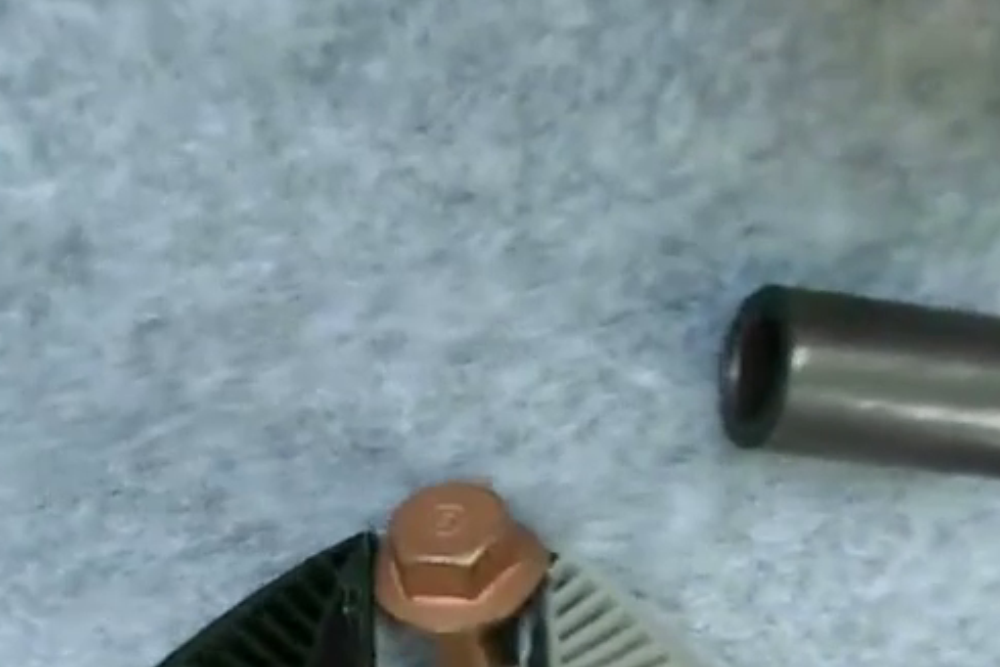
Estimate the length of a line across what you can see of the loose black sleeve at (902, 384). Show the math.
Real size: about 1.9 cm
Edge pixels: (893, 463), (912, 305)
Apparent size = sqrt((912 - 893)^2 + (463 - 305)^2) = 159 px
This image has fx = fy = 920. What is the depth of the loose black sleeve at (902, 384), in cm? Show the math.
Depth = focal length * real size / apparent size = 920 * 1.9 / 159 = 11.0 cm
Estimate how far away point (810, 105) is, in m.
0.112
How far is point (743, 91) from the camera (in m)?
0.111
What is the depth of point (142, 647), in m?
0.143
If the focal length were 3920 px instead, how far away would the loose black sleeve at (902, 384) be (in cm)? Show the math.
Depth = focal length * real size / apparent size = 3920 * 1.9 / 159 = 46.8 cm
